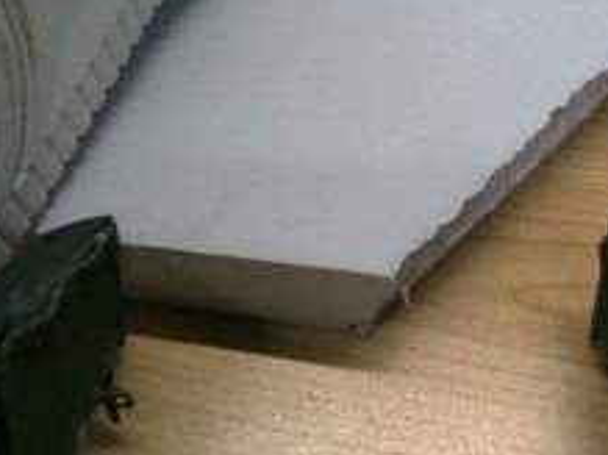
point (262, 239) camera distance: 97 millimetres.
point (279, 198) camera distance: 102 millimetres.
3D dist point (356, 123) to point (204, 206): 33 millimetres.
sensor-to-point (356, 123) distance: 112 millimetres.
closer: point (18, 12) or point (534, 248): Point (18, 12).
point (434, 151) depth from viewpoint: 106 millimetres.
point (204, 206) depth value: 102 millimetres.
